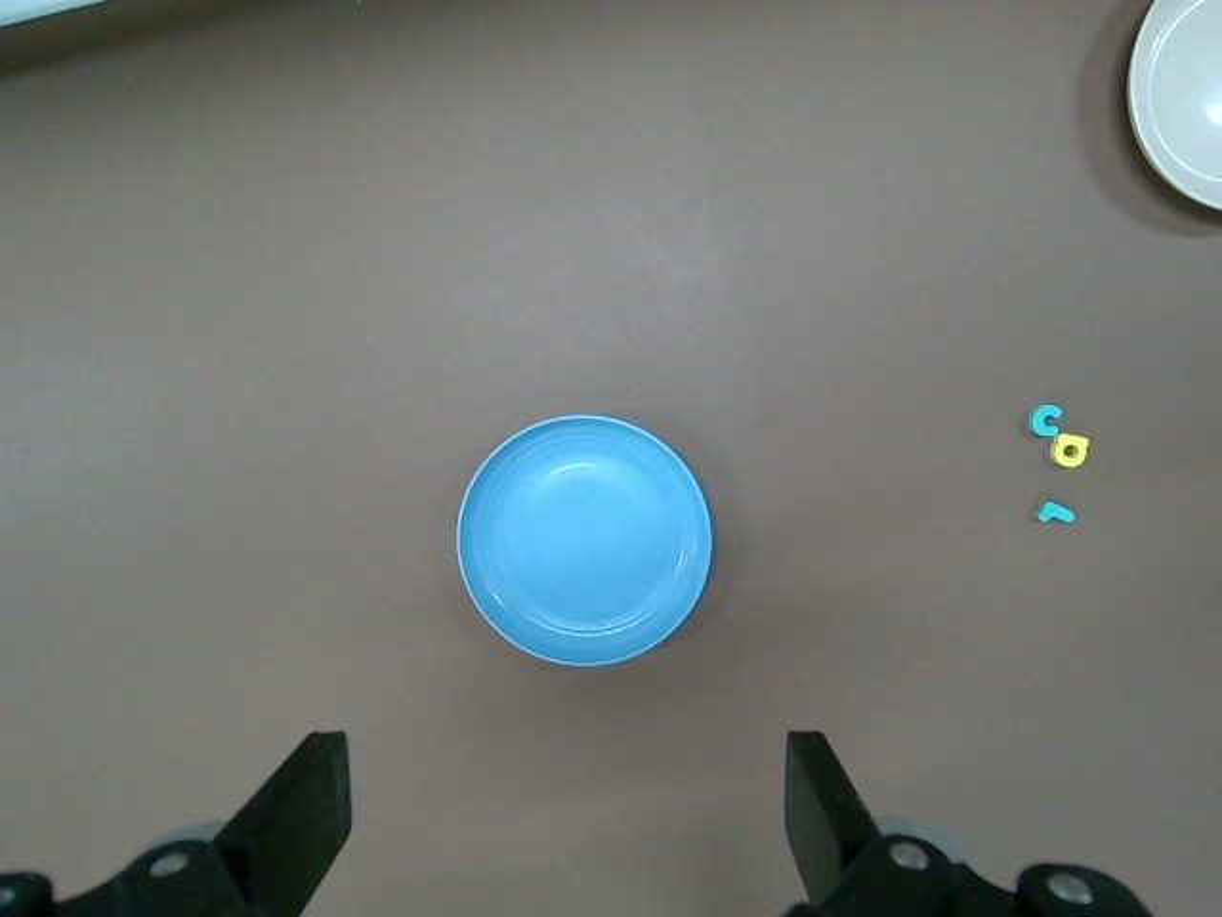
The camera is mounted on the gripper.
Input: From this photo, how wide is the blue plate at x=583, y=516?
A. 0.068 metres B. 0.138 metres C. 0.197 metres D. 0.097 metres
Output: C.
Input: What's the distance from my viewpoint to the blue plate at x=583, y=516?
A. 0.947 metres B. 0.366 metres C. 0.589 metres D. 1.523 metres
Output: C.
